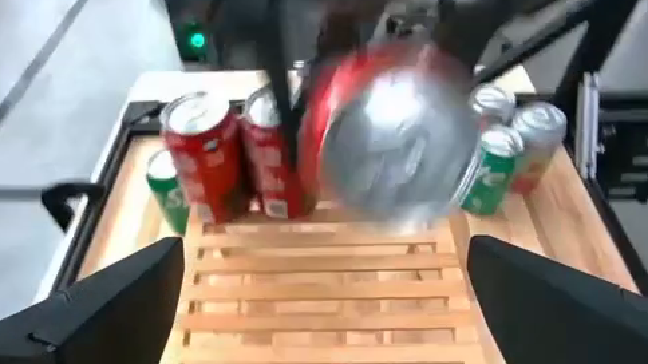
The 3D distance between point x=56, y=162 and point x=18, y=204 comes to 0.25 meters.
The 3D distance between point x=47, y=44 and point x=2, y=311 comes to 1.79 meters.
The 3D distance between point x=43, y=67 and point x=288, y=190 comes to 2.63 meters.
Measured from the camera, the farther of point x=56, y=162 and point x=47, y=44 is point x=47, y=44.
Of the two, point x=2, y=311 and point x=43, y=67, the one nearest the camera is point x=2, y=311.
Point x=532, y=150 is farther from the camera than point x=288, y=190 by 0.21 meters.
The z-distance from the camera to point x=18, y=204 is 1.73 meters.
